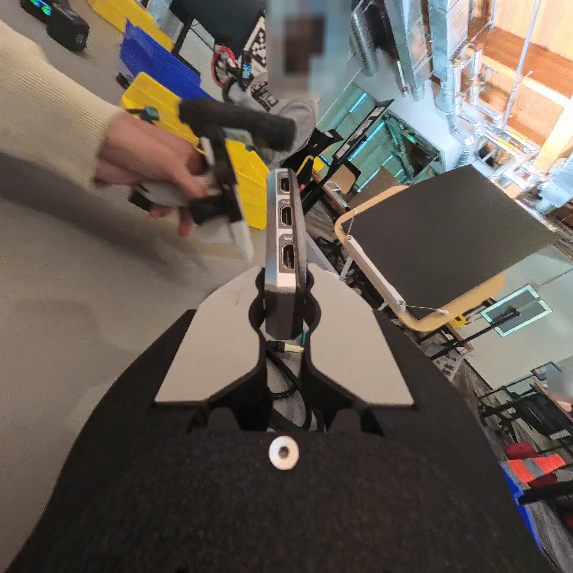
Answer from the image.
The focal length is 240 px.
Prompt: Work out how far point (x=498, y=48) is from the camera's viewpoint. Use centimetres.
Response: Approximately 318.7 centimetres.

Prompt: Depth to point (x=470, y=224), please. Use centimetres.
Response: Approximately 56.9 centimetres.

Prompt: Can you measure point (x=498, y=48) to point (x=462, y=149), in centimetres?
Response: Approximately 148.4 centimetres.

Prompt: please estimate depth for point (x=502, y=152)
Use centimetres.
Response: Approximately 440.2 centimetres.

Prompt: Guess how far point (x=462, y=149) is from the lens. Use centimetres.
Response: Approximately 446.2 centimetres.

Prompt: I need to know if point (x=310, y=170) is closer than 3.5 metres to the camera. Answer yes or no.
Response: Yes.

